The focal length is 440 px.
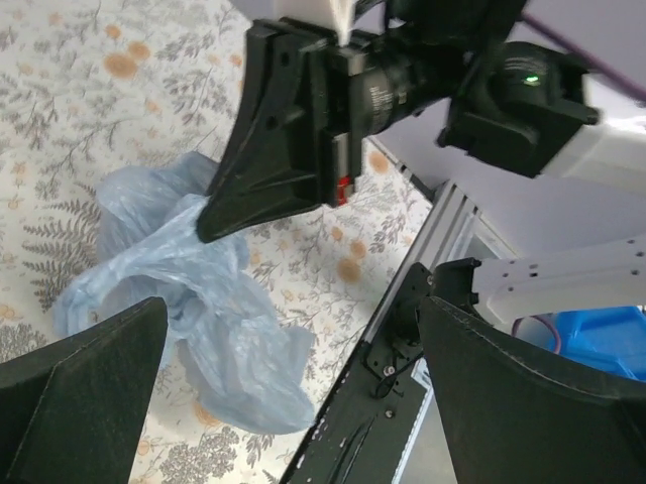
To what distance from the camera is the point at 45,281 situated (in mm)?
408

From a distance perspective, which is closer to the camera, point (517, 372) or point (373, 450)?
point (517, 372)

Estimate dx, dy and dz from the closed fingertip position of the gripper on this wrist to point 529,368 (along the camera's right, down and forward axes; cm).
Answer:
(5.0, 0.4, -6.4)

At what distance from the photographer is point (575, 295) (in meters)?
0.431

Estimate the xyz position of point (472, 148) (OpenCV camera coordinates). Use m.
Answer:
(0.098, -0.061, 0.289)

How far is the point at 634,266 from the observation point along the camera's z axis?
39.6 cm

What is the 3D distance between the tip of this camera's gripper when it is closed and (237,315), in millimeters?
152

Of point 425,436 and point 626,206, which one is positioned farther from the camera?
point 626,206

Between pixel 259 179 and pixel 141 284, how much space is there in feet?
0.309

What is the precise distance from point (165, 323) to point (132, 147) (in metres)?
0.424

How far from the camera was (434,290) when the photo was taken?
53.0cm

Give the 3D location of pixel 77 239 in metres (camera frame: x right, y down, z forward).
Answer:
(-0.256, -0.003, 0.437)

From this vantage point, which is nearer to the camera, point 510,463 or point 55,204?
point 510,463

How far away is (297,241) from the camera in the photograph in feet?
1.913

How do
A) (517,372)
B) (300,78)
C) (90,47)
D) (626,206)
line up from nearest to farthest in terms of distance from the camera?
(517,372) → (300,78) → (90,47) → (626,206)

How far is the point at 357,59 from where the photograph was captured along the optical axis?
0.708 feet

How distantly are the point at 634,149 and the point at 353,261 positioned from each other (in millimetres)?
382

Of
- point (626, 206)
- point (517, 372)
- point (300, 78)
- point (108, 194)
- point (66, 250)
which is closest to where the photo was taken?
point (517, 372)

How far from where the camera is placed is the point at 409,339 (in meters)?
0.599

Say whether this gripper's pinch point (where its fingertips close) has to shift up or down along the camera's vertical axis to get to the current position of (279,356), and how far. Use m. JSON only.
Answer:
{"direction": "down", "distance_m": 0.065}

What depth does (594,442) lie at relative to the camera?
0.209 feet

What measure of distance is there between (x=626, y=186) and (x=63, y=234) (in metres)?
0.493

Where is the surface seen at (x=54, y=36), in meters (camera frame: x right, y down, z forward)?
(-0.326, -0.249, 0.506)

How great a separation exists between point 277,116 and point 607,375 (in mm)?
192

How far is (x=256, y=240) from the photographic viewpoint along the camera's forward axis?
1.809 ft

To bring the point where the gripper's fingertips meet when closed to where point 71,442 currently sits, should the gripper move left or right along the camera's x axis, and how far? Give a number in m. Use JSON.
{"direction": "left", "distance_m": 0.041}
